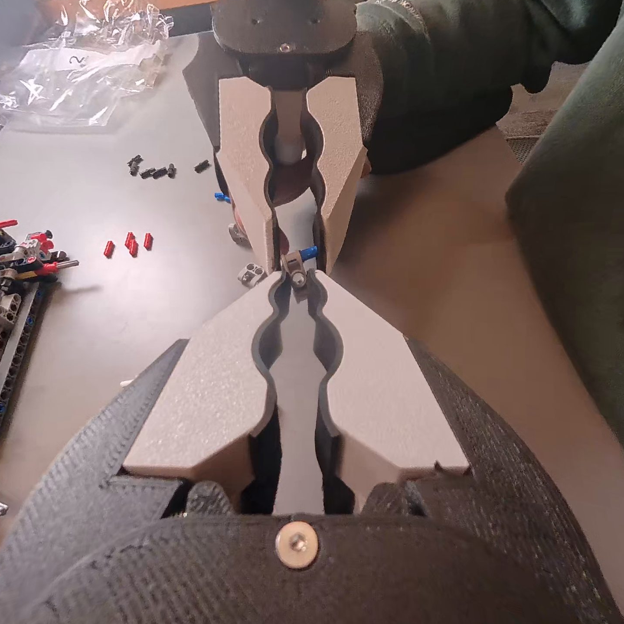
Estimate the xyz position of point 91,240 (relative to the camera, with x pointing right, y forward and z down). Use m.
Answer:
(-0.192, 0.293, -0.062)

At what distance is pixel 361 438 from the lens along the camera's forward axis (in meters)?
0.070

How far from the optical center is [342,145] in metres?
0.158

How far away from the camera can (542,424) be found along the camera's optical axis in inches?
7.26

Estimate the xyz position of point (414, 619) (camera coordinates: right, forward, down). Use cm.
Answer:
(1.2, 4.5, 3.8)

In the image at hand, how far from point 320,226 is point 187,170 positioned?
25.0 cm

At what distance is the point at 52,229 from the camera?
1.005 feet

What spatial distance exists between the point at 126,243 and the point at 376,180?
0.217 metres

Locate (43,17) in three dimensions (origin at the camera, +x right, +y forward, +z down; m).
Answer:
(-0.403, 0.495, -0.439)

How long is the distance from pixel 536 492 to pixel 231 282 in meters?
0.222

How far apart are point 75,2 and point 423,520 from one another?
738mm

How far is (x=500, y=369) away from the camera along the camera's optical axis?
0.663 feet

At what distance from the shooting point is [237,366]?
8.6cm

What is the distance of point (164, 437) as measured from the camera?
69mm

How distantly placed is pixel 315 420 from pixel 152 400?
129 millimetres

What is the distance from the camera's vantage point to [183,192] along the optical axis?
31.9 centimetres

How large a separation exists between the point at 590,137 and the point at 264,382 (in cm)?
22.6

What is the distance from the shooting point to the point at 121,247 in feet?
0.937
